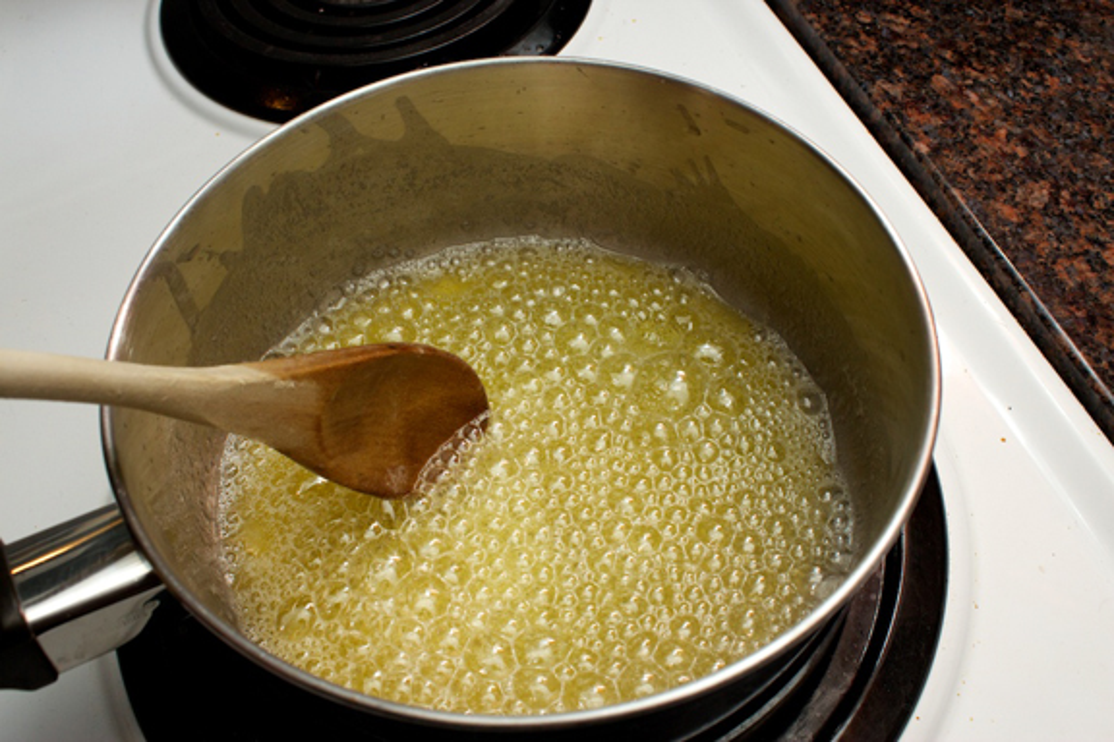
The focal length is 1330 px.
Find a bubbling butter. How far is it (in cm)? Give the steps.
Position in the image: (552, 499)
Edges: (233, 574), (830, 424)
Span in pixels = sqrt((830 - 233)^2 + (574 - 424)^2) = 616 px
True span: about 15.3 cm
Distance = focal length * true span / span in pixels = 1330 * 15.3 / 616 = 33.0 cm
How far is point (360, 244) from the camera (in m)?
0.37
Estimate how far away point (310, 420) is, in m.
0.30
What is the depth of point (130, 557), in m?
0.25
